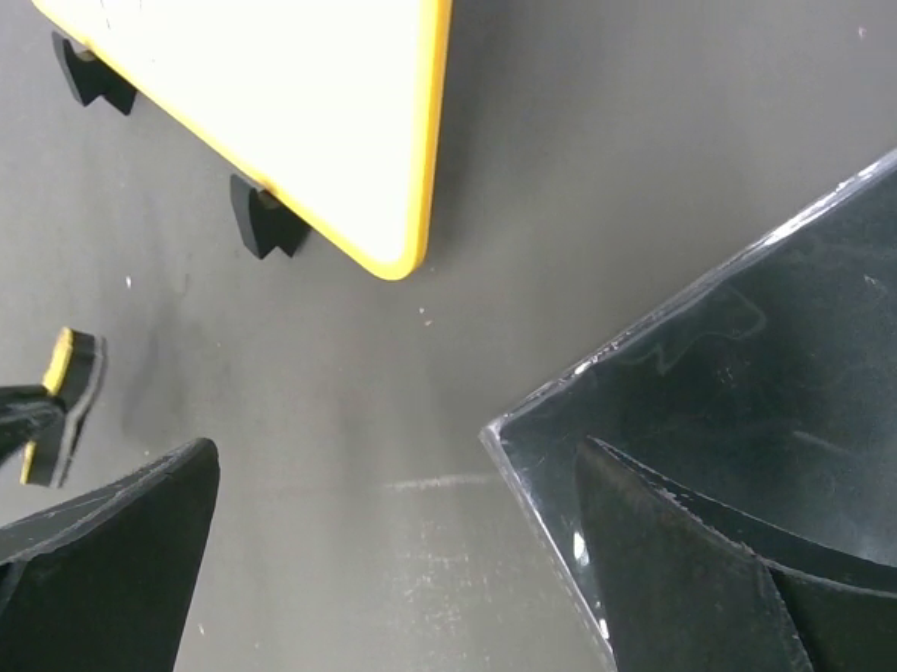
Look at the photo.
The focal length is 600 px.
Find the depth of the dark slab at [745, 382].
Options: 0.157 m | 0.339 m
0.157 m
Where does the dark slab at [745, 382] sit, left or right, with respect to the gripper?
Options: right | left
right
